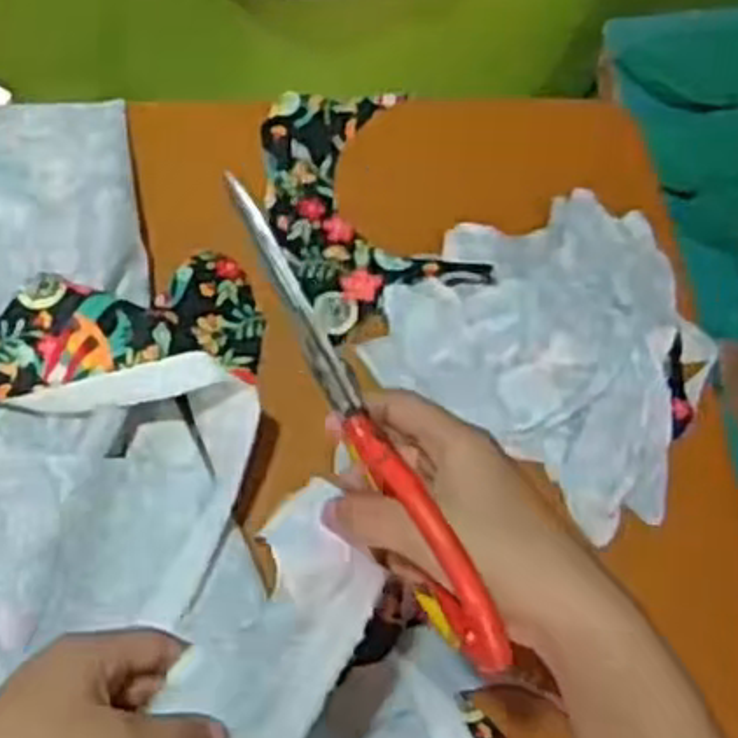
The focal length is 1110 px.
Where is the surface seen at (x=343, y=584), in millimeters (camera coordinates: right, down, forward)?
(-11, 90, 464)

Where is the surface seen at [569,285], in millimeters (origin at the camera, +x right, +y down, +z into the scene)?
(115, -48, 699)

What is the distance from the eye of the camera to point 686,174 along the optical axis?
88.2cm

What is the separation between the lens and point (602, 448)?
2.197 feet

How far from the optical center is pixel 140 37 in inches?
37.68

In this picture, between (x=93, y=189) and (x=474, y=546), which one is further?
(x=93, y=189)

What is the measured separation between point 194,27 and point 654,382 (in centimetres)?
50.6

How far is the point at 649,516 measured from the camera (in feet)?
2.22

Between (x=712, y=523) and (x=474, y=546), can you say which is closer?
(x=474, y=546)

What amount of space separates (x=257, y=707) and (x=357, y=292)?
0.31m

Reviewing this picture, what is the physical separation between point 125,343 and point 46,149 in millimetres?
168

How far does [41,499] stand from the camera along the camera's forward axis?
0.57 meters

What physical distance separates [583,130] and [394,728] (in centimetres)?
39.3

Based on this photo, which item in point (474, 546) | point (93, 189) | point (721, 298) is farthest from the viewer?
point (721, 298)

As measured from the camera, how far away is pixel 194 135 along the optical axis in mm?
701

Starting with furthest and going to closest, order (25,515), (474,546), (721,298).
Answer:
(721,298) → (25,515) → (474,546)

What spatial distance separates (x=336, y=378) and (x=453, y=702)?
0.24 metres

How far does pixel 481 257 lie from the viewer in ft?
2.24

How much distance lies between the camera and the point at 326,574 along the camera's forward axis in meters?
0.46

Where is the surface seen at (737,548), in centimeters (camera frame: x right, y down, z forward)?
(20.5, 10.4, 67.6)

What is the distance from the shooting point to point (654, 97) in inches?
35.47

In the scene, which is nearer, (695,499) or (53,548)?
(53,548)

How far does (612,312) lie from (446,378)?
4.28 inches
